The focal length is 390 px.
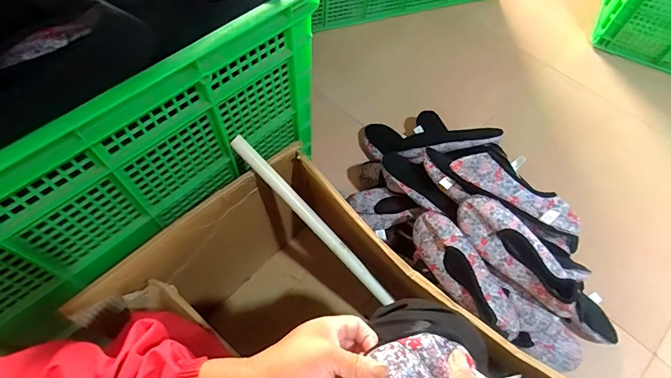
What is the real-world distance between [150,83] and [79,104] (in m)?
0.077

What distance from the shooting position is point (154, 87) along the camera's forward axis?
460mm

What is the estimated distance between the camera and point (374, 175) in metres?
0.914

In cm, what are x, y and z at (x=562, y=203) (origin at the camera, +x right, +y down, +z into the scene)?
(41.8, 2.7, 72.5)

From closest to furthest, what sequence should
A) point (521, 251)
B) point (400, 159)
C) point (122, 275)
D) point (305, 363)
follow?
point (305, 363)
point (122, 275)
point (521, 251)
point (400, 159)

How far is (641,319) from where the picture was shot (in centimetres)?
85.4

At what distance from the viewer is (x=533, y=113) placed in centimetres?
111.6

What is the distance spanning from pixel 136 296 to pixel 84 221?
147 millimetres

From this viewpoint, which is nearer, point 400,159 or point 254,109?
point 254,109

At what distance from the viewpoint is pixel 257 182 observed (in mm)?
692

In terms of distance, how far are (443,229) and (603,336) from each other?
43.2cm

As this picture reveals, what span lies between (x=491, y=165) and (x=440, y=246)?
0.572 feet

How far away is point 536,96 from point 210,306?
1.048m

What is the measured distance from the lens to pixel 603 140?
1082mm

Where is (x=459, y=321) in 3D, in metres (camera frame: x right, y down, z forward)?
(0.143, 0.153, 0.453)

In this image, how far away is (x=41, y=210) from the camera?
1.556 feet

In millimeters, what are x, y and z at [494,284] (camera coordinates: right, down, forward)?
(283, 171, 701)

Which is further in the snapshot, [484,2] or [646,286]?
[484,2]

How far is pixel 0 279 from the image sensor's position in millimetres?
503

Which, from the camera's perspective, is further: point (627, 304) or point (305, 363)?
point (627, 304)

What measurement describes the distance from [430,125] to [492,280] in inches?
17.67

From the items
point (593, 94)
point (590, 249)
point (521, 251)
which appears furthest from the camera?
point (593, 94)

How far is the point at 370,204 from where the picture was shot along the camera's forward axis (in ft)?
2.839
